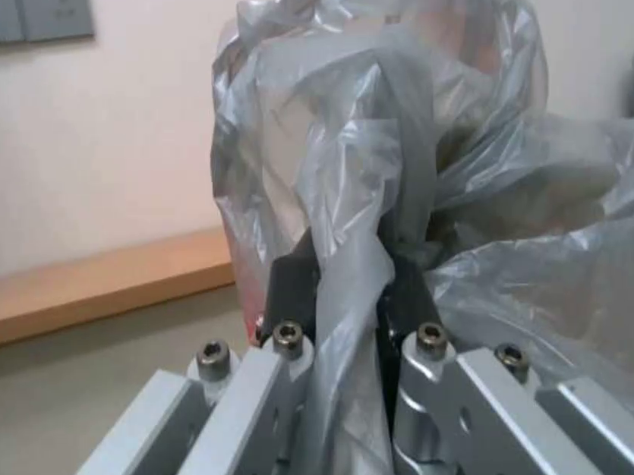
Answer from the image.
**Question:** Determine whether the spot at pixel x=603, y=92 is positioned at a distance of less than 60 centimeters from the camera. Yes or no?
**Answer:** No

**Question:** Determine whether the spot at pixel x=215, y=366 is positioned at a distance of less than 20 centimeters from the camera. Yes or no?
**Answer:** Yes

**Question:** Determine whether the spot at pixel x=61, y=351 is positioned at a distance of less than 40 centimeters from the camera. Yes or no?
**Answer:** Yes

**Question:** Determine whether the spot at pixel x=61, y=146 is positioned at a distance of less than 37 centimeters from the camera. Yes or no?
**Answer:** No

**Question:** Determine whether the spot at pixel x=613, y=111 is positioned at a distance of less than 57 centimeters from the camera. Yes or no?
**Answer:** No

**Question:** Determine whether the spot at pixel x=74, y=158 is positioned at a distance of less than 80 centimeters from the camera. Yes or no?
**Answer:** Yes

**Question:** How far does the spot at pixel x=23, y=391 lie from the point of view of this shot? (Unit: cm) Answer in a sentence.
**Answer:** The range from the camera to the spot at pixel x=23, y=391 is 24.8 centimeters.

**Question:** Measure how far the spot at pixel x=215, y=366 and the spot at pixel x=61, y=146 are from each other. (Unit: cm) Answer in a sentence.
**Answer:** The direct distance between the spot at pixel x=215, y=366 and the spot at pixel x=61, y=146 works out to 58.5 centimeters.

